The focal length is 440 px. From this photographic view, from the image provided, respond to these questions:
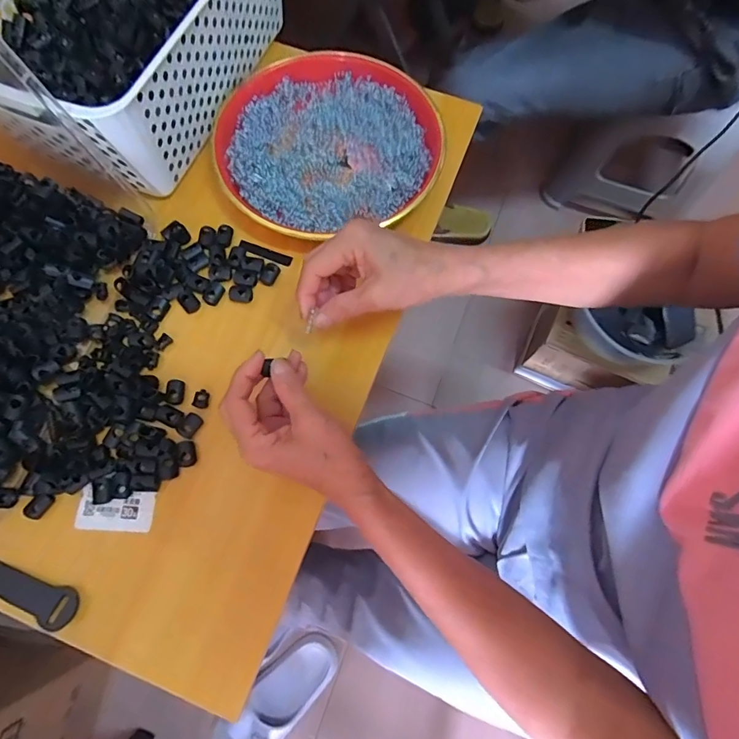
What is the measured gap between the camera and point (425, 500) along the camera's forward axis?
47.7 centimetres

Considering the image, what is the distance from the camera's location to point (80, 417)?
14.00 inches

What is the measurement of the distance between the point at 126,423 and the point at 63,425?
5.5cm

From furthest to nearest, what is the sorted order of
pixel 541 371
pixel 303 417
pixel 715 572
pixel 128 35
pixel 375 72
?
pixel 541 371 > pixel 375 72 > pixel 128 35 > pixel 303 417 > pixel 715 572

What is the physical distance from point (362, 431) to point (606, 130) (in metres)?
0.705

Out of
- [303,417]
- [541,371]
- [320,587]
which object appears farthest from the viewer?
[541,371]

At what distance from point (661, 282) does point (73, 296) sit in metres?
0.486

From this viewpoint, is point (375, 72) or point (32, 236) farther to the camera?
point (375, 72)

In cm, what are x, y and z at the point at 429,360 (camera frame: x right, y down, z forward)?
(12.6, -1.9, 91.6)

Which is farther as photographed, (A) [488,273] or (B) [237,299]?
(B) [237,299]

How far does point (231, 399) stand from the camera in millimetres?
307

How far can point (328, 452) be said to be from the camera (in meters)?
0.302

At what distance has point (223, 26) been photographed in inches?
15.68

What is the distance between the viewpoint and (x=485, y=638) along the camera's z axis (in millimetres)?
281

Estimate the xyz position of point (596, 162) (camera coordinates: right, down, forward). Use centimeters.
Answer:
(46.1, -41.9, 89.3)

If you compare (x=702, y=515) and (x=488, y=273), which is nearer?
(x=702, y=515)

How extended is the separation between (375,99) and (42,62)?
11.86 inches

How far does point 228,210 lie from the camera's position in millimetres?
425

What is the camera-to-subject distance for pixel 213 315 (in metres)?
0.400

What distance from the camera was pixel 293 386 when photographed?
12.49 inches

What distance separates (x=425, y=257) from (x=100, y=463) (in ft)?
0.981

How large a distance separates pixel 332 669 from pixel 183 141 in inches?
31.23

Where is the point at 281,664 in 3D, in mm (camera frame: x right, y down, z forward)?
(-147, 491, 733)
